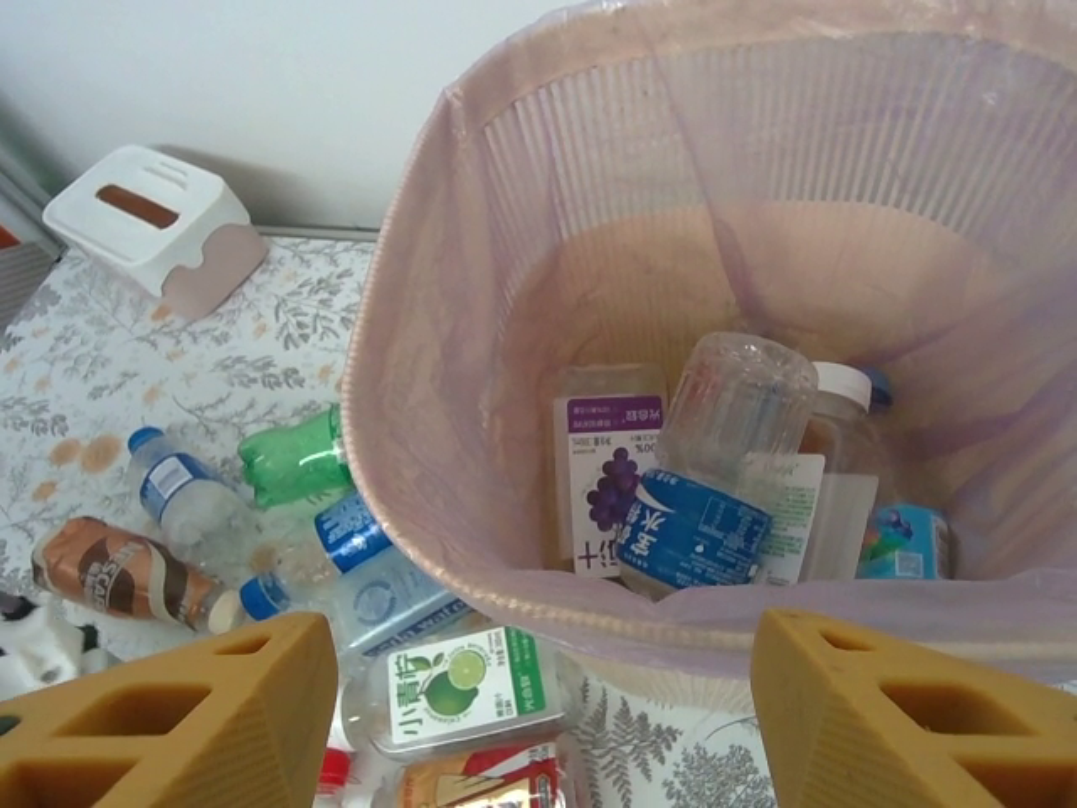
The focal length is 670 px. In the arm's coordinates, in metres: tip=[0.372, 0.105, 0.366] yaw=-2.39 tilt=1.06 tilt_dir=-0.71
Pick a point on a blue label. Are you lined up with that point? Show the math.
Blue label: at (699, 527)
Spot straight below the gripper: (658, 794)
Offset right in the picture ~ 0.034 m
Offset up in the picture ~ 0.092 m
Picture right, in the arm's axes = (cos(yaw), sin(yaw)) = (cos(-2.39), sin(-2.39)) = (-0.731, -0.683)
Picture up, in the arm's axes = (-sin(yaw), cos(yaw)) = (0.683, -0.731)
Move = offset right * picture right + offset up * picture up = 0.034 * (-0.731, -0.683) + 0.092 * (0.683, -0.731) = (0.038, -0.090) m
Target = tip + move = (0.372, 0.105) + (0.038, -0.090) = (0.410, 0.015) m
Length of the move = sqrt(0.038**2 + (-0.090)**2) = 0.098 m
Lined up (within 0.02 m)? 0.098 >= 0.02, so no
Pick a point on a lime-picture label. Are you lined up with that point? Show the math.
Lime-picture label: at (441, 694)
Spot straight below the gripper: (658, 794)
Offset right in the picture ~ -0.120 m
Offset up in the picture ~ 0.050 m
Picture right, in the arm's axes = (cos(yaw), sin(yaw)) = (cos(-2.39), sin(-2.39)) = (-0.731, -0.683)
Picture up, in the arm's axes = (-sin(yaw), cos(yaw)) = (0.683, -0.731)
Move = offset right * picture right + offset up * picture up = -0.120 * (-0.731, -0.683) + 0.050 * (0.683, -0.731) = (0.122, 0.045) m
Target = tip + move = (0.372, 0.105) + (0.122, 0.045) = (0.494, 0.150) m
Length of the move = sqrt(0.122**2 + 0.045**2) = 0.130 m
Lined up (within 0.02 m)? 0.130 >= 0.02, so no
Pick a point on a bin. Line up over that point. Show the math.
Bin: at (507, 593)
Spot straight below the gripper: (658, 794)
Offset right in the picture ~ -0.018 m
Offset up in the picture ~ 0.023 m
Picture right, in the arm's axes = (cos(yaw), sin(yaw)) = (cos(-2.39), sin(-2.39)) = (-0.731, -0.683)
Picture up, in the arm's axes = (-sin(yaw), cos(yaw)) = (0.683, -0.731)
Move = offset right * picture right + offset up * picture up = -0.018 * (-0.731, -0.683) + 0.023 * (0.683, -0.731) = (0.029, -0.005) m
Target = tip + move = (0.372, 0.105) + (0.029, -0.005) = (0.401, 0.100) m
Length of the move = sqrt(0.029**2 + (-0.005)**2) = 0.029 m
Lined up already (within 0.02 m)? 0.029 >= 0.02, so no
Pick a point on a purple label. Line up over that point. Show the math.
Purple label: at (610, 441)
Spot straight below the gripper: (658, 794)
Offset right in the picture ~ -0.004 m
Offset up in the picture ~ 0.157 m
Picture right, in the arm's axes = (cos(yaw), sin(yaw)) = (cos(-2.39), sin(-2.39)) = (-0.731, -0.683)
Picture up, in the arm's axes = (-sin(yaw), cos(yaw)) = (0.683, -0.731)
Move = offset right * picture right + offset up * picture up = -0.004 * (-0.731, -0.683) + 0.157 * (0.683, -0.731) = (0.110, -0.112) m
Target = tip + move = (0.372, 0.105) + (0.110, -0.112) = (0.482, -0.007) m
Length of the move = sqrt(0.110**2 + (-0.112)**2) = 0.157 m
Lined up already (within 0.02 m)? 0.157 >= 0.02, so no
